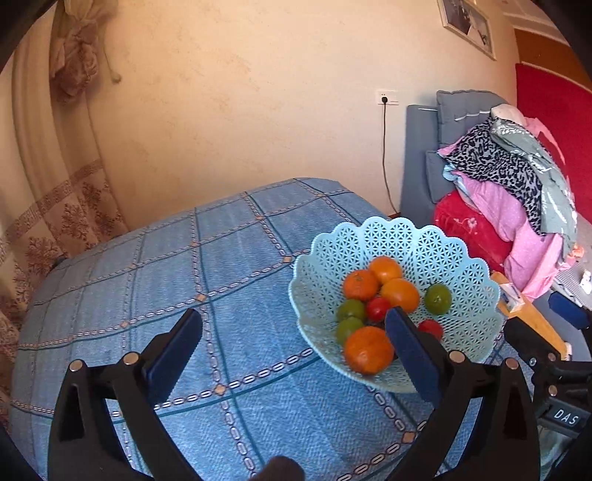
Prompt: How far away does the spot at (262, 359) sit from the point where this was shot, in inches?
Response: I'd say 8.2 inches.

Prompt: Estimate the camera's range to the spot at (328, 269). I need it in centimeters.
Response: Roughly 25.7 centimeters.

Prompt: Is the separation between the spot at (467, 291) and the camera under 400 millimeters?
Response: yes

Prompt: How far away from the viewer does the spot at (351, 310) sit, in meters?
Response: That's 0.204 meters.

